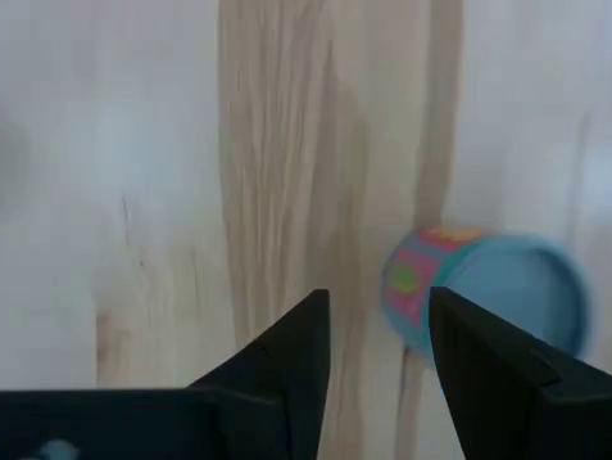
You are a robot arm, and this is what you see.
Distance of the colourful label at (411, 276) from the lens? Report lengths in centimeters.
Somewhere near 17 centimeters.
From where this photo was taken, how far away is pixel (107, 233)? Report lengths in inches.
That's 7 inches.
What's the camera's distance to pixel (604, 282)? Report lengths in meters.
Somewhere near 0.21 meters.
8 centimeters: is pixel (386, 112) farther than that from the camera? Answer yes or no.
Yes.
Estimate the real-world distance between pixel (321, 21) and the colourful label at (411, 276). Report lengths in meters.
Around 0.12 meters, point to point.
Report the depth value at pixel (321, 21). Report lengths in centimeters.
Approximately 18 centimeters.
